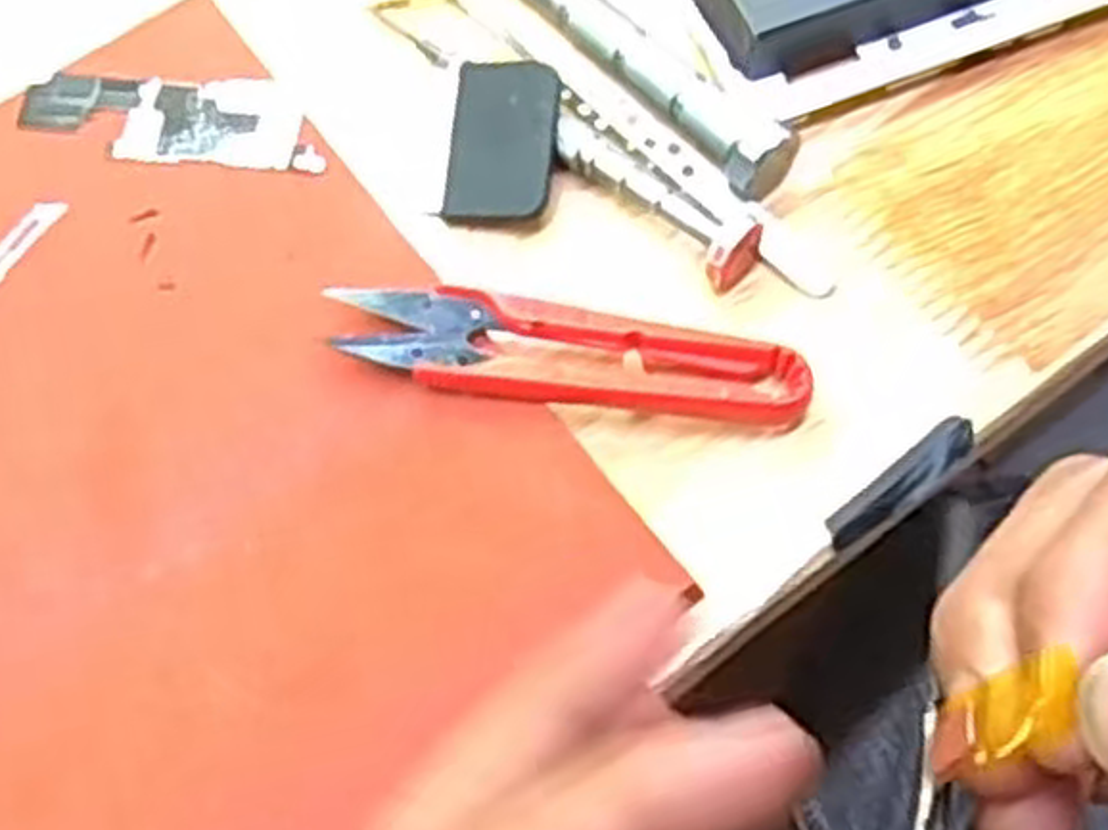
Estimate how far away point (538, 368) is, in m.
0.29
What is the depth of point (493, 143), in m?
0.32
